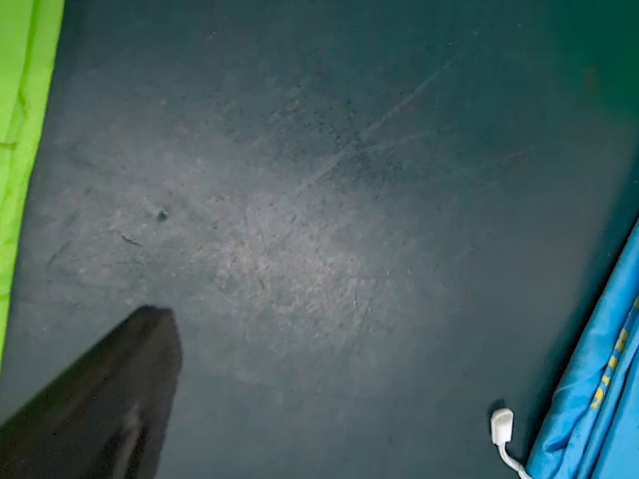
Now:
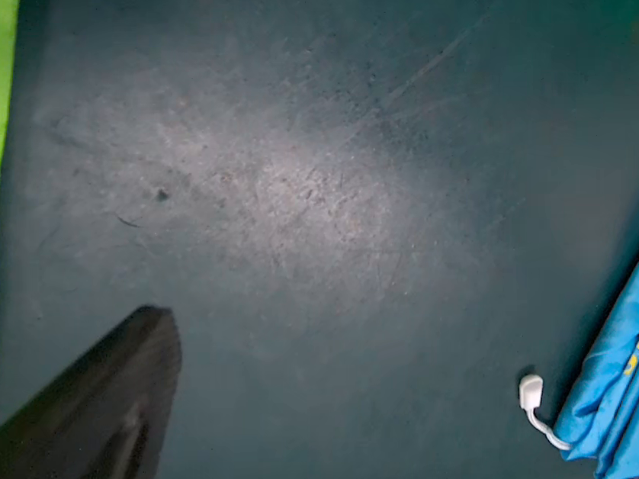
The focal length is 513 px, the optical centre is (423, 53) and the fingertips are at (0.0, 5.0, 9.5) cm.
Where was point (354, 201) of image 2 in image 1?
[334, 227]
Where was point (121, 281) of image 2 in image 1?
[120, 297]
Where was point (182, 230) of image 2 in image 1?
[178, 249]
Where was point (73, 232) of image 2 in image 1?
[80, 248]
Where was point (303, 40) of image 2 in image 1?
[293, 78]
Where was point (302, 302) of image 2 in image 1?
[284, 325]
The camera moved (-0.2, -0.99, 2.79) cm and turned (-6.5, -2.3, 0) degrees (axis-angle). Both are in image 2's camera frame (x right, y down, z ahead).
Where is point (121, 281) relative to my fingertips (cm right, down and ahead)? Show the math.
Same point in image 1: (120, 297)
Lens distortion: small
Corrected for the turn = (120, 297) rotated by (6.5, 2.3, 0) degrees = (160, 225)
Shift in y = 225 - 281 = -56 px
Pixels from centre = 225 - 53 = 172 px
Depth = (focal length * move down - pixels from centre * move ahead) / shift = (513 * (-0.99) - 172 * 2.79) / (-56) = (-507.87 - 479.88) / (-56) = -987.75 / (-56) = 17.6 cm
Right of the camera ≈ -10.4 cm
Down from the camera ≈ 7.3 cm
From the fingertips = (right, down, depth) - fingertips = (-10.4, 7.3, 17.6) - (0.0, 5.0, 9.5) = (-10.4, 2.3, 8.1) cm
Would the fingertips close on that exact spot? no
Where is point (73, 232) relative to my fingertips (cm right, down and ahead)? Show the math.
Same point in image 1: (80, 248)
Lens distortion: small
Corrected for the turn = (80, 248) rotated by (6.5, 2.3, 0) degrees = (120, 180)
Shift in y = 180 - 232 = -52 px
Pixels from centre = 180 - 53 = 127 px
Depth = (focal length * move down - pixels from centre * move ahead) / shift = (513 * (-0.99) - 127 * 2.79) / (-52) = (-507.87 - 354.33) / (-52) = -862.2 / (-52) = 16.6 cm
Right of the camera ≈ -11.3 cm
Down from the camera ≈ 5.4 cm
From the fingertips = (right, down, depth) - fingertips = (-11.3, 5.4, 16.6) - (0.0, 5.0, 9.5) = (-11.3, 0.4, 7.1) cm
Would the fingertips close on that exact spot? no
